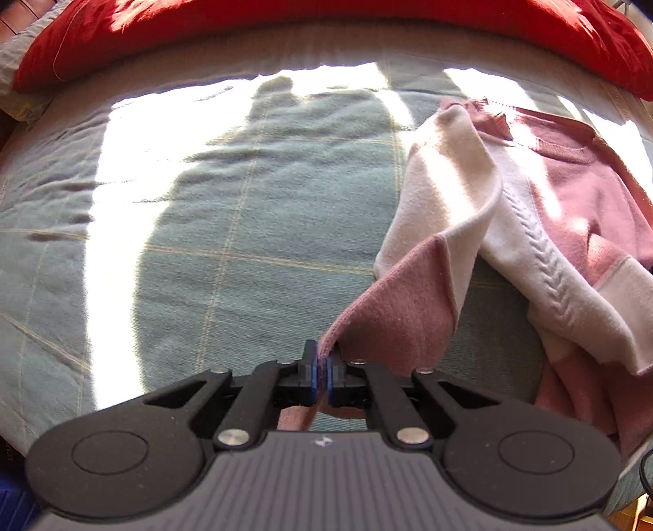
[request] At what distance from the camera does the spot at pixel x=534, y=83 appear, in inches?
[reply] 13 inches
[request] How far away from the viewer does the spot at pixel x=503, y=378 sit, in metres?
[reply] 0.22 metres
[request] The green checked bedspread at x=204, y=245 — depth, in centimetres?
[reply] 28 centimetres
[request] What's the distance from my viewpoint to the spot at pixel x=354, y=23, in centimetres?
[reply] 39 centimetres
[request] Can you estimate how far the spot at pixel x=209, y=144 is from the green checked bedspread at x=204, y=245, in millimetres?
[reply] 137 millimetres
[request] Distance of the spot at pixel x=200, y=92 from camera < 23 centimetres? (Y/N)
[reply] N
